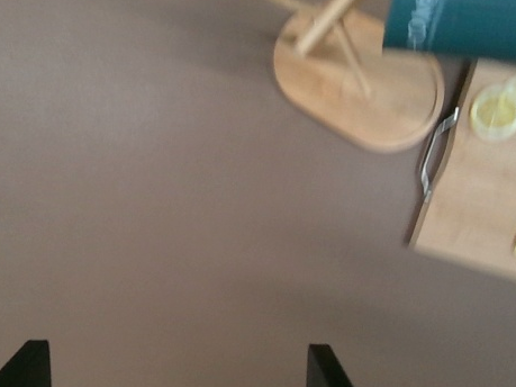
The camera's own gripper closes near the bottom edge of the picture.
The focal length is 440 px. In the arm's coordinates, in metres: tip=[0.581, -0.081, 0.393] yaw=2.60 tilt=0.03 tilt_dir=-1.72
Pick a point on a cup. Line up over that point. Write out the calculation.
Cup: at (473, 2)
Going straight down, the gripper lands at: (202, 232)
Error right in the image ≈ 0.186 m
Error up in the image ≈ 0.182 m
Image right, in the arm's axes = (cos(yaw), sin(yaw)) = (cos(2.60), sin(2.60)) = (-0.857, 0.516)
Image up, in the arm's axes = (-sin(yaw), cos(yaw)) = (-0.516, -0.857)
Move = error right × image right + error up × image up = 0.186 × (-0.857, 0.516) + 0.182 × (-0.516, -0.857) = (-0.253, -0.060) m
Target = tip + move = (0.581, -0.081) + (-0.253, -0.060) = (0.328, -0.141) m
Distance to move = √((-0.253)² + (-0.060)²) = 0.260 m
Lined up before the move (within 0.02 m)? 0.260 ≥ 0.02, so no
